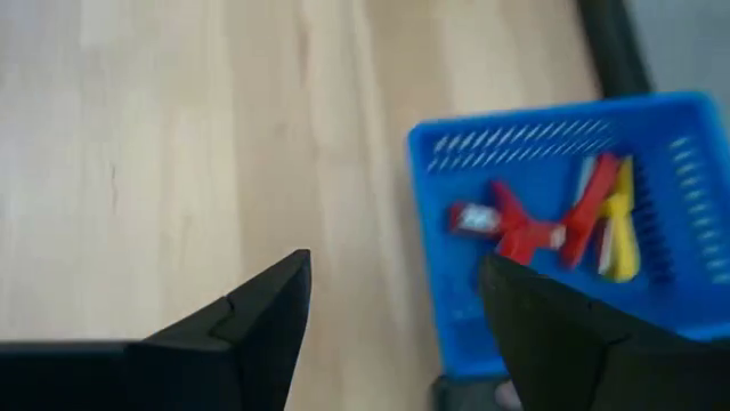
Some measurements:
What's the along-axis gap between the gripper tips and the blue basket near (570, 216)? Roughly 10.6 cm ahead of the tips.
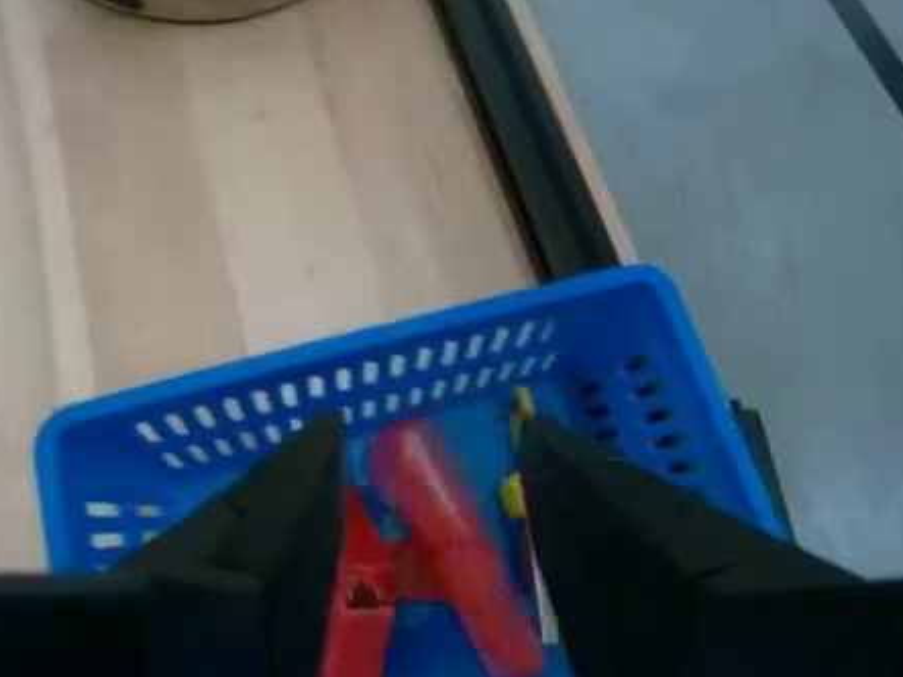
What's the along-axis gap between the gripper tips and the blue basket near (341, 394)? Roughly 6.0 cm ahead of the tips.
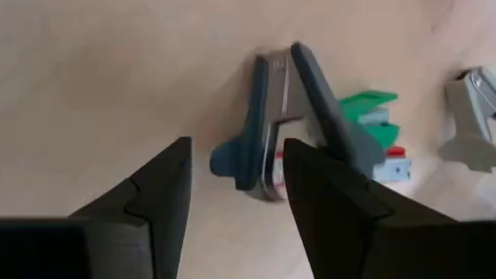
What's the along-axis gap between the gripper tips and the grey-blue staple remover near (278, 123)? Roughly 1.2 cm ahead of the tips.
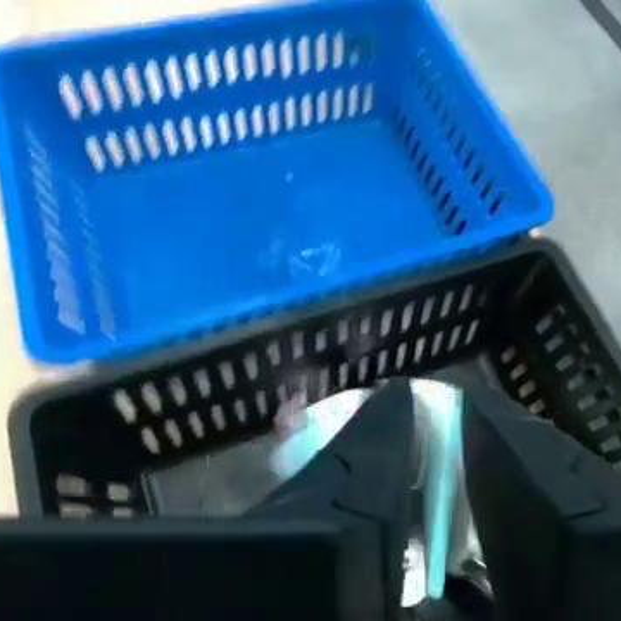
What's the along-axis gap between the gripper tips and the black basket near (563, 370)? Roughly 6.6 cm ahead of the tips.
